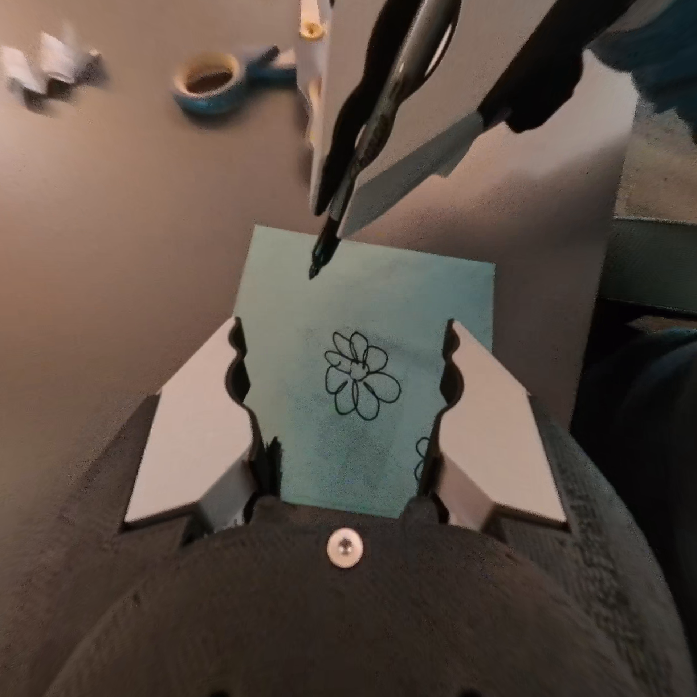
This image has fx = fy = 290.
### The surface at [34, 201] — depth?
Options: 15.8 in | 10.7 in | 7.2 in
7.2 in

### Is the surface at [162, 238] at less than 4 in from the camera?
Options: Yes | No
No

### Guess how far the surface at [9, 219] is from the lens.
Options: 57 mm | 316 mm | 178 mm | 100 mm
178 mm

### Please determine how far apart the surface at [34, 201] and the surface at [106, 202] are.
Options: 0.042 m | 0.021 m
0.042 m

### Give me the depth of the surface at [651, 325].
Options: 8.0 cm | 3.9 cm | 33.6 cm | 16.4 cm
33.6 cm

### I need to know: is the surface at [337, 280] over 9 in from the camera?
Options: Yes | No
No

